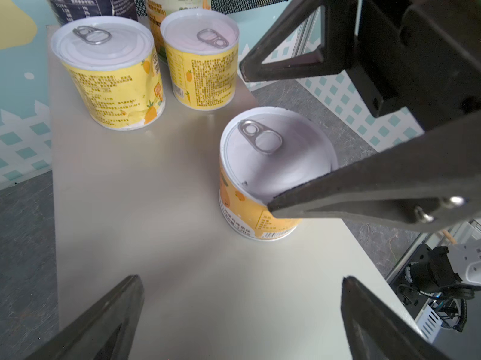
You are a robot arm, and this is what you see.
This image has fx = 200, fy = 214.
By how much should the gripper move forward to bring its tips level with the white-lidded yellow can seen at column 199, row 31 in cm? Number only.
16.9
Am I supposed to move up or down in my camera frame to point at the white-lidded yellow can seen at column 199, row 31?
up
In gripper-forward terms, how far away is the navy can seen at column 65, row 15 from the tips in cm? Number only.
16.1
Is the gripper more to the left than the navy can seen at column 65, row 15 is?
No.
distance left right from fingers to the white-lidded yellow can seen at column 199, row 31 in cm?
left 3.7
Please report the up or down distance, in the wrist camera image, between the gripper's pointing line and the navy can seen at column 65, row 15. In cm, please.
up 12.5
